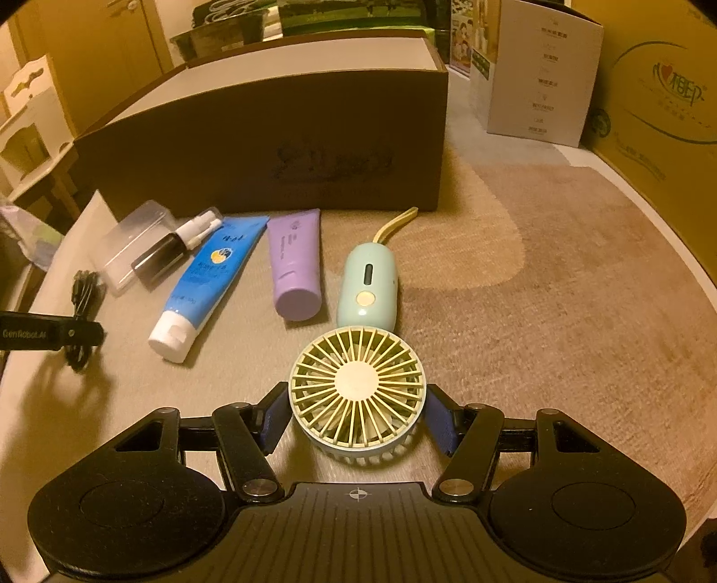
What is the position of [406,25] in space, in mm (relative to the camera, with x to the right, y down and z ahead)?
(94, -554, 472)

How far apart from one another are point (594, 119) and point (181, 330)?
1.668 feet

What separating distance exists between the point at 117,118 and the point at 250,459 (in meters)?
0.40

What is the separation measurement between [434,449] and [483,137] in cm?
35.0

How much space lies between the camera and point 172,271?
247 millimetres

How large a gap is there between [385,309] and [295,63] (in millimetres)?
389

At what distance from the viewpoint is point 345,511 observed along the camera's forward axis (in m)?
0.05

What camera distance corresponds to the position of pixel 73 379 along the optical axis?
7.54 inches

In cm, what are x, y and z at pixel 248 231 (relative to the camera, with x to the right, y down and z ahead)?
(-8.9, -6.4, 25.7)

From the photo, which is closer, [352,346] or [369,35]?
[352,346]

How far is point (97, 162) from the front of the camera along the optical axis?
0.23 metres

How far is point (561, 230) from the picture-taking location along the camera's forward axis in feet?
0.79

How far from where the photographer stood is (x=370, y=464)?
0.16 meters

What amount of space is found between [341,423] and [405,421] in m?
0.02

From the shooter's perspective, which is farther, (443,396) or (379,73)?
(379,73)

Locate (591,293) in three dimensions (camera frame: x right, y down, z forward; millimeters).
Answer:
(171, -12, 203)

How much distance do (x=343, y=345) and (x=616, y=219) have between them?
30.0 cm

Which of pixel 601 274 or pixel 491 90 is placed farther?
pixel 491 90

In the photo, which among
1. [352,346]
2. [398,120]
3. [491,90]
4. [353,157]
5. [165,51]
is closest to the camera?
[352,346]

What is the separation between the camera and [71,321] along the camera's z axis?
168mm

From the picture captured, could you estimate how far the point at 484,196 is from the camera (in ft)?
0.89

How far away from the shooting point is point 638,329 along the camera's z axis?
181 mm

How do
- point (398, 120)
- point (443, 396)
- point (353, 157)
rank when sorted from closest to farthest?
point (443, 396), point (398, 120), point (353, 157)
